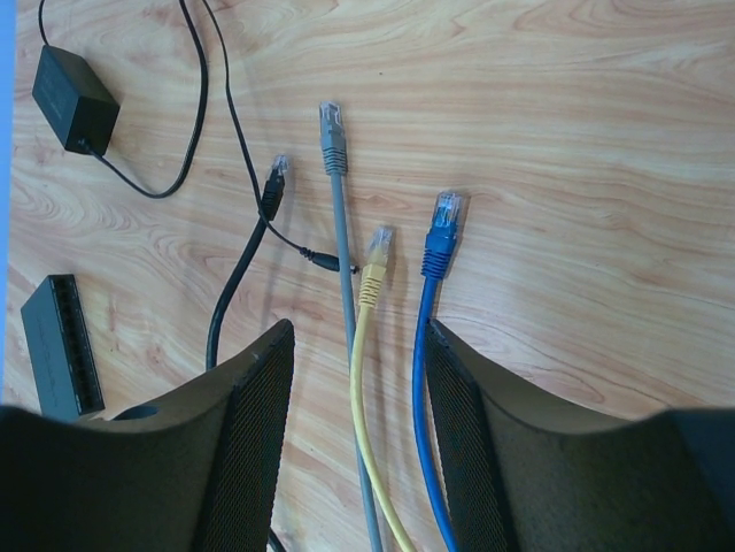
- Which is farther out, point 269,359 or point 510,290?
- Point 510,290
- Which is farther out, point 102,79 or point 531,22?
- Point 102,79
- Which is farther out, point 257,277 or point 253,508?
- Point 257,277
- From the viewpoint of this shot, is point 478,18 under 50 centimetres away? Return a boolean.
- True
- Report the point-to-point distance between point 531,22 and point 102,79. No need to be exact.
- Approximately 43 centimetres
